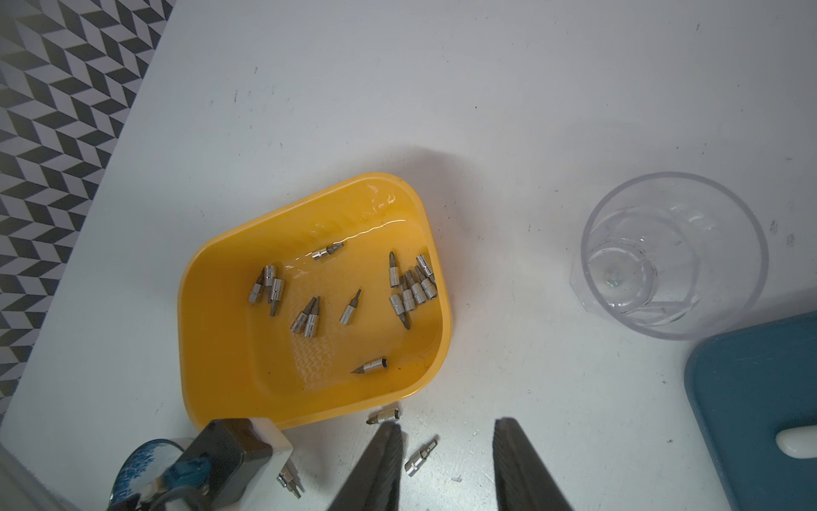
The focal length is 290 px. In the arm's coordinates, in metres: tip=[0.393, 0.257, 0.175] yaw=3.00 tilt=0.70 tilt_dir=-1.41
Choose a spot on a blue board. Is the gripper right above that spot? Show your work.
Blue board: pixel (750, 378)
Where the gripper would land: (471, 363)
Offset right in the image ≈ 0.194 m
Offset up in the image ≈ -0.003 m
Image right, in the arm's axes = (cos(yaw), sin(yaw)) = (cos(3.00), sin(3.00)) = (-0.990, 0.141)
Image up, in the arm's axes = (-sin(yaw), cos(yaw)) = (-0.141, -0.990)
Move = offset right · image right + offset up · image up = 0.194 · (-0.990, 0.141) + (-0.003) · (-0.141, -0.990) = (-0.192, 0.030) m
Goal = tip + move = (0.393, 0.257) + (-0.192, 0.030) = (0.201, 0.287) m
Length of the move = √((-0.192)² + 0.030²) = 0.194 m
Lined up (within 0.02 m)? 0.194 ≥ 0.02, so no
